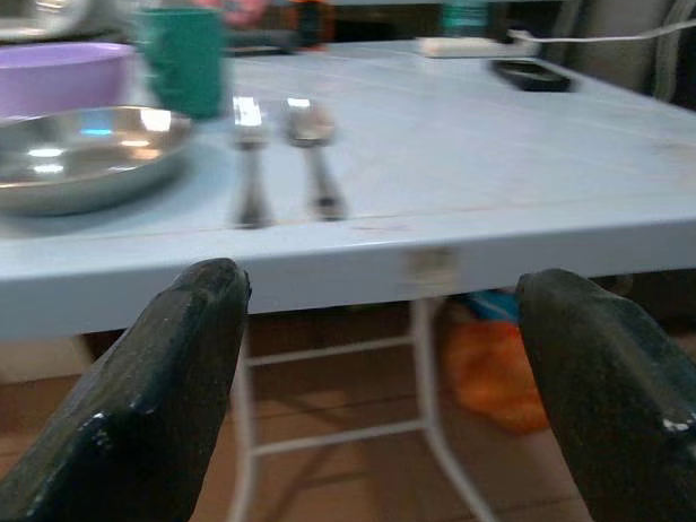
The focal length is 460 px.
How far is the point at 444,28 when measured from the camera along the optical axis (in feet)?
2.81

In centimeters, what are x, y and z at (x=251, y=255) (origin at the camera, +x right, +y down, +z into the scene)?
(-4.9, -0.3, 23.6)

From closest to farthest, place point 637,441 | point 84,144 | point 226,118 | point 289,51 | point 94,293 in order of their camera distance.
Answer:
point 637,441
point 94,293
point 84,144
point 226,118
point 289,51

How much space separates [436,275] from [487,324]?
797 millimetres

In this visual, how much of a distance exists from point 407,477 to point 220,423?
2.946 ft

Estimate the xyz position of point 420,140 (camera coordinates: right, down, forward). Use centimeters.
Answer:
(6.2, -10.2, 38.8)

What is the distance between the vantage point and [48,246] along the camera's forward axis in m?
0.24

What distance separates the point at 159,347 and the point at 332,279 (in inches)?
7.23

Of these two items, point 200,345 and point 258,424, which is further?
point 258,424

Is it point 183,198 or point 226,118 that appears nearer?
point 183,198

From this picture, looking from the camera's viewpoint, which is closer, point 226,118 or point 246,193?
point 246,193

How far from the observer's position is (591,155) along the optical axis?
14.37 inches

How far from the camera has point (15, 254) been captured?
236mm

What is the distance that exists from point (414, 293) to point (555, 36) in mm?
941

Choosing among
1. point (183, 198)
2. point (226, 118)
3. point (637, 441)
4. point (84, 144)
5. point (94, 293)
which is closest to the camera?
point (637, 441)

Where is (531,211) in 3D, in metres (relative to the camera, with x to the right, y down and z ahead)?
(0.111, -0.030, 0.279)

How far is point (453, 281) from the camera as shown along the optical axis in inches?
10.20

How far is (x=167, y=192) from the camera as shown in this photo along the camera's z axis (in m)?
0.30

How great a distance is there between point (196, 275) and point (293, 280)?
0.16 meters

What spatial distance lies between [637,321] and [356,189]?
0.24 meters

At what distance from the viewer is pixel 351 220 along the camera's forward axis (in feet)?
0.88

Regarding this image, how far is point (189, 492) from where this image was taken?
7.1 centimetres

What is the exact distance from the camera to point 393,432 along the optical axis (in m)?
0.87
